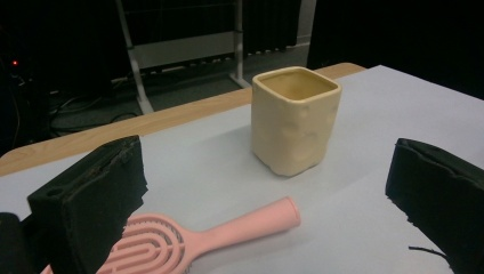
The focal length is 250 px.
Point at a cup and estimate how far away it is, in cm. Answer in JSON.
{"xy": [296, 122], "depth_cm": 26.0}
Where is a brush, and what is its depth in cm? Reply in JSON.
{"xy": [228, 232], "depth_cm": 22.5}
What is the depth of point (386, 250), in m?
0.24
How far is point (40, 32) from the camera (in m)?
1.35
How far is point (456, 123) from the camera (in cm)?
41.7
